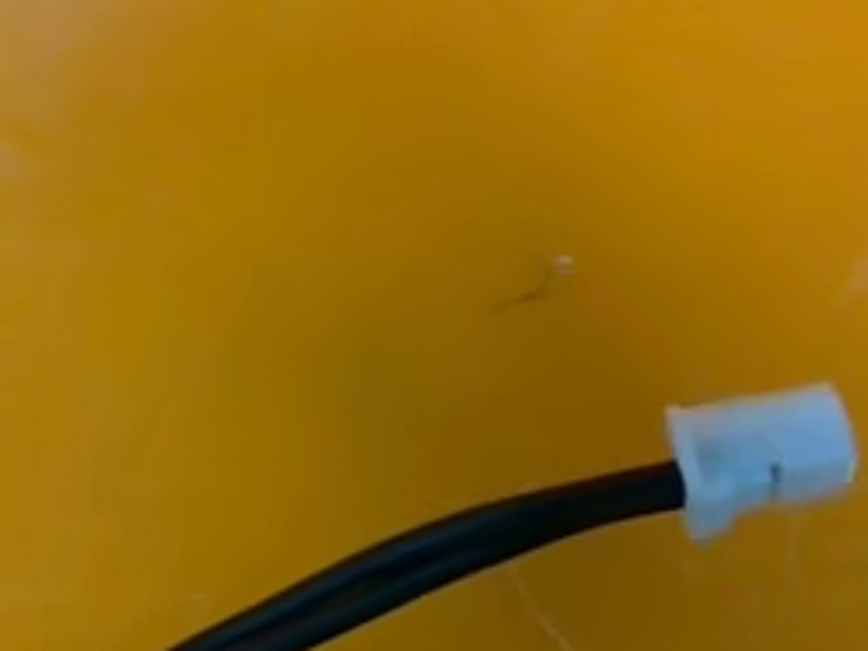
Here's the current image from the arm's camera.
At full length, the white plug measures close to 0.013 metres.
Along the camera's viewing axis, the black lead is 0.102 metres out.
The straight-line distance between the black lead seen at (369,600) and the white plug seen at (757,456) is 0.031 metres.
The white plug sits 0.102 metres from the camera.
